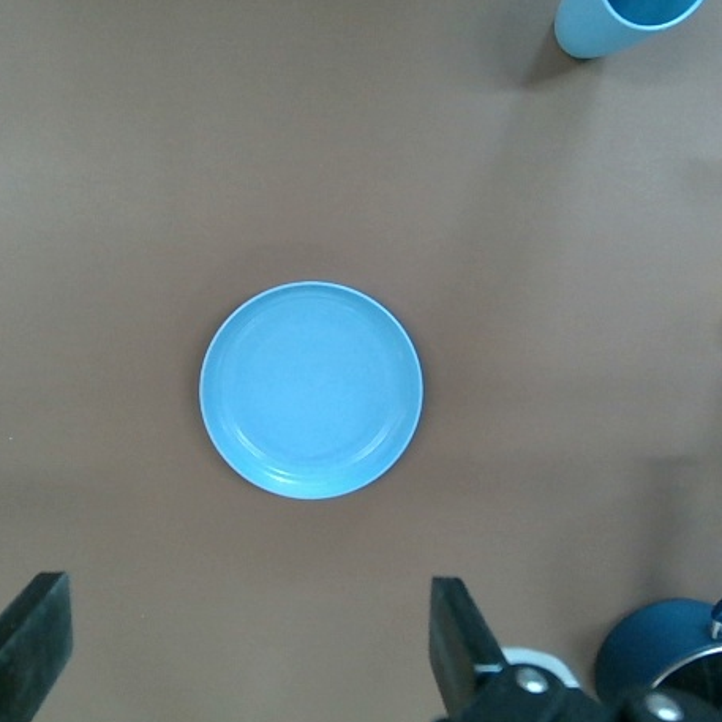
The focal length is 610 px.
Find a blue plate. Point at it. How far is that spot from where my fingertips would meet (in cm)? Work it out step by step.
Where the fingertips would meet: at (256, 591), depth ≈ 16.4 cm
Blue plate: at (312, 373), depth ≈ 55.7 cm
Ahead = object depth - fingertip depth = 55.7 - 16.4 = 39.3 cm
Right of the fingertips ≈ 2.5 cm
Down from the fingertips ≈ -5.6 cm
Distance = sqrt(ahead^2 + right^2 + down^2) = sqrt(39.3^2 + 2.5^2 + (-5.6)^2) = 39.8 cm
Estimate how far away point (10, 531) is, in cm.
59.5
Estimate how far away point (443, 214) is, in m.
0.536
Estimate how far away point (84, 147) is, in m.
0.530
